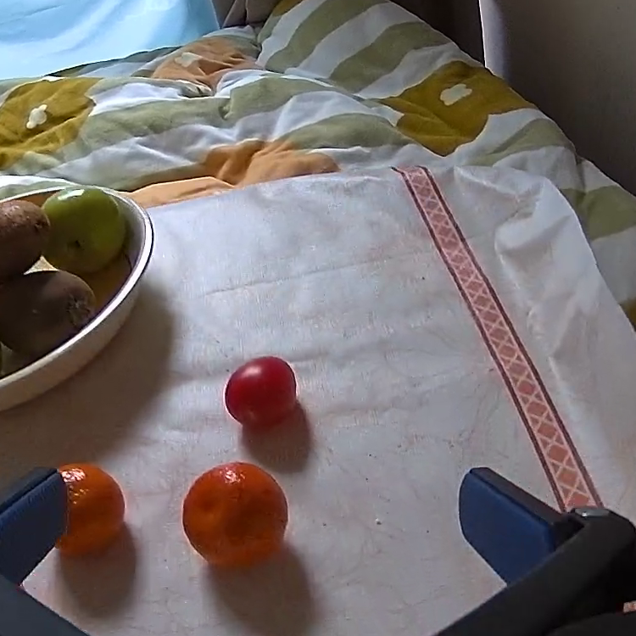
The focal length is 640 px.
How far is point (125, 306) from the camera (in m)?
0.317
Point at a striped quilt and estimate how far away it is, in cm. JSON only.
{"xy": [165, 124], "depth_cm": 89.9}
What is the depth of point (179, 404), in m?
0.301
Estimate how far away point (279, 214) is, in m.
0.412
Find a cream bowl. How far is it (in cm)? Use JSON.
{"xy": [114, 312], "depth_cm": 30.7}
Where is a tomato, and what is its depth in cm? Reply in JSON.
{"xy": [259, 390], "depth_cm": 26.9}
